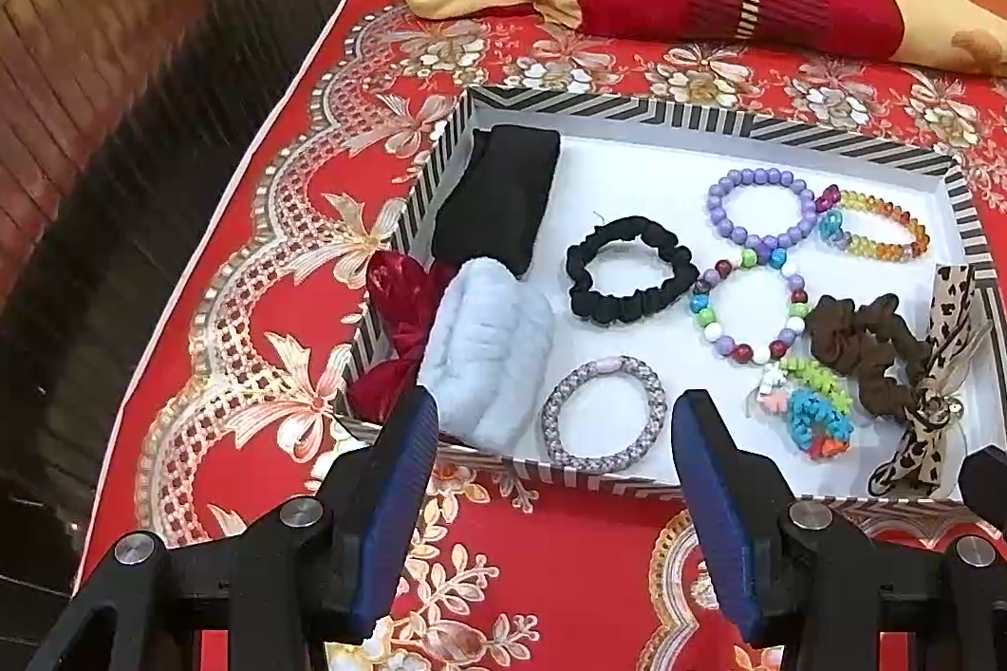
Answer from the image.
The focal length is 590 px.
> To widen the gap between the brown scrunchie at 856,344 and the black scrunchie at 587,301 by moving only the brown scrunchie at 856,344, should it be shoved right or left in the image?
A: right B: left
A: right
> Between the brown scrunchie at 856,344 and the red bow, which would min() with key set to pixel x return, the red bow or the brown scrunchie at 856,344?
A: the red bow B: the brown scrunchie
A: the red bow
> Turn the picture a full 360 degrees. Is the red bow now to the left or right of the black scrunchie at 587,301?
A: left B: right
A: left
